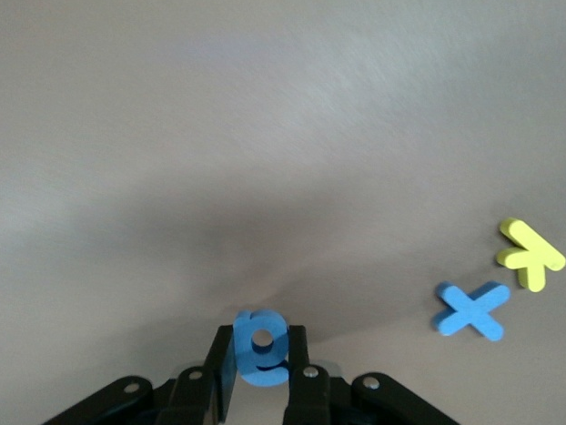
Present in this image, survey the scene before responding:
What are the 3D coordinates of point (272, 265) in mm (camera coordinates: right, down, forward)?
(-5, 25, 168)

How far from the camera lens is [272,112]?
158mm

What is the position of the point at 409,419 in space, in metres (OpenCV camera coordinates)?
(0.033, 0.055, 0.092)

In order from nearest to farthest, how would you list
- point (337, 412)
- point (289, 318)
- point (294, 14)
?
point (337, 412) → point (294, 14) → point (289, 318)

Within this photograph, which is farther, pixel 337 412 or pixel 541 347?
pixel 541 347

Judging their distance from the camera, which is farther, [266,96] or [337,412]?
[266,96]

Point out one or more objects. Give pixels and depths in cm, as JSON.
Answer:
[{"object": "yellow letter", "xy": [530, 254], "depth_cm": 15.9}]

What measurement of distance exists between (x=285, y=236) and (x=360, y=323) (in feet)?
0.189

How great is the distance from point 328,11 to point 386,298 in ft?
0.438

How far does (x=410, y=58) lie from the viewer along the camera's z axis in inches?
6.03

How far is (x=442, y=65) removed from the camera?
0.503ft

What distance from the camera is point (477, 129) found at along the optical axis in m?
0.157

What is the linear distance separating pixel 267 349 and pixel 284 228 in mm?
54

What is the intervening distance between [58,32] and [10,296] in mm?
127

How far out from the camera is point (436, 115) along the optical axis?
0.514ft

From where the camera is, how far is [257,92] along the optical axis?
15.6cm

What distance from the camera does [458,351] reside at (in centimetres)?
17.5

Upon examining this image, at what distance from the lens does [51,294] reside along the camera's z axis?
0.172 m
